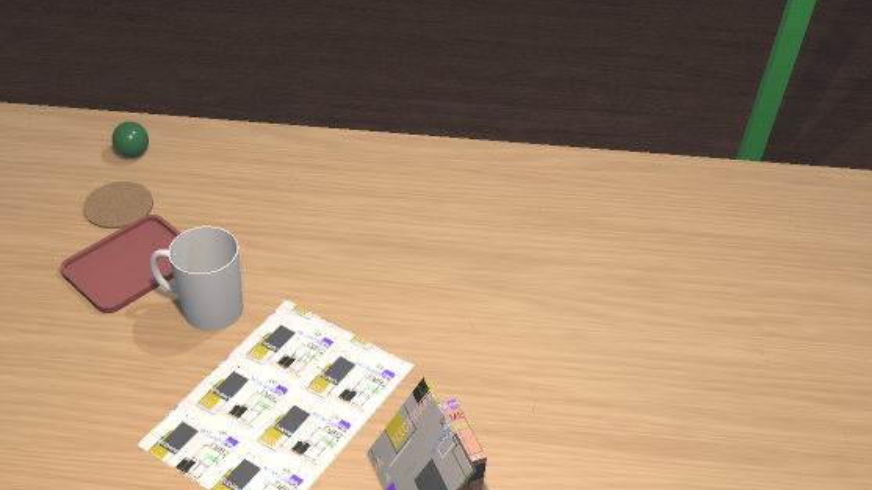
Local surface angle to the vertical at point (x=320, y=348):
90°
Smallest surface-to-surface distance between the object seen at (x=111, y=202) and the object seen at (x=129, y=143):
0.05 m
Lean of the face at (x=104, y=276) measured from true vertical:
90°
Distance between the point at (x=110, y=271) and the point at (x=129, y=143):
0.25 m
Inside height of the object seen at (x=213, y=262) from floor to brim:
0.10 m
